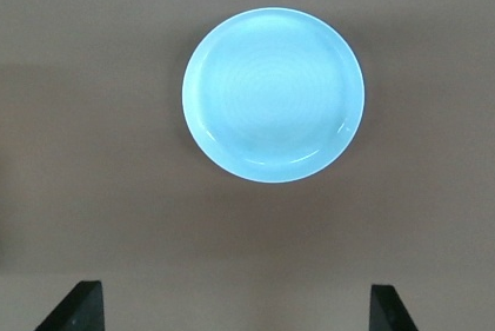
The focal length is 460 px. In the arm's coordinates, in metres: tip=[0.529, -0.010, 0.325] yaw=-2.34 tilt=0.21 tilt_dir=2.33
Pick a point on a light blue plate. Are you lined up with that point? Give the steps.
Light blue plate: pixel (274, 86)
Where the gripper would land: (259, 86)
Offset right in the picture ≈ 0.016 m
Offset up in the picture ≈ -0.001 m
Picture right, in the arm's axes = (cos(yaw), sin(yaw)) = (cos(-2.34), sin(-2.34)) = (-0.696, -0.718)
Picture up, in the arm's axes = (-sin(yaw), cos(yaw)) = (0.718, -0.696)
Move = offset right * picture right + offset up * picture up = 0.016 * (-0.696, -0.718) + (-0.001) * (0.718, -0.696) = (-0.012, -0.011) m
Target = tip + move = (0.529, -0.010) + (-0.012, -0.011) = (0.517, -0.021) m
Length of the move = sqrt((-0.012)^2 + (-0.011)^2) = 0.016 m
Lined up (within 0.02 m)? 0.016 < 0.02, so yes
